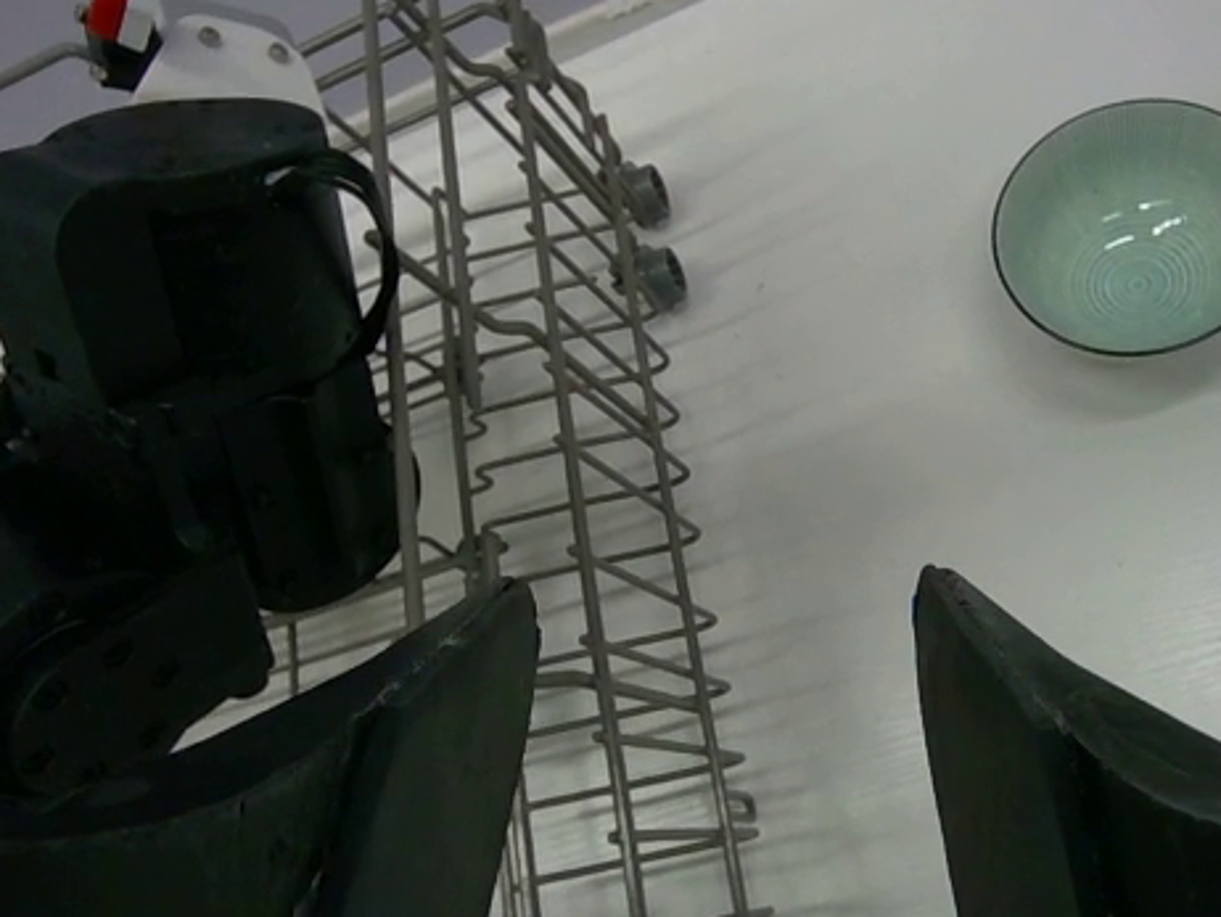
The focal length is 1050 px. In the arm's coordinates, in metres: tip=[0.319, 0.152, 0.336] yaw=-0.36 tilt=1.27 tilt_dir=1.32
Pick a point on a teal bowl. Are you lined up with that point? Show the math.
Teal bowl: pixel (1145, 225)
Going straight down, the gripper lands at: (1022, 777)
Offset right in the picture ≈ 0.079 m
Offset up in the picture ≈ 0.226 m
Picture right, in the arm's axes = (cos(yaw), sin(yaw)) = (cos(-0.36), sin(-0.36)) = (0.936, -0.352)
Picture up, in the arm's axes = (-sin(yaw), cos(yaw)) = (0.352, 0.936)
Move = offset right × picture right + offset up × picture up = 0.079 × (0.936, -0.352) + 0.226 × (0.352, 0.936) = (0.153, 0.184) m
Target = tip + move = (0.319, 0.152) + (0.153, 0.184) = (0.472, 0.336) m
Distance to move = √(0.153² + 0.184²) = 0.239 m
Lined up (within 0.02 m)? 0.239 ≥ 0.02, so no
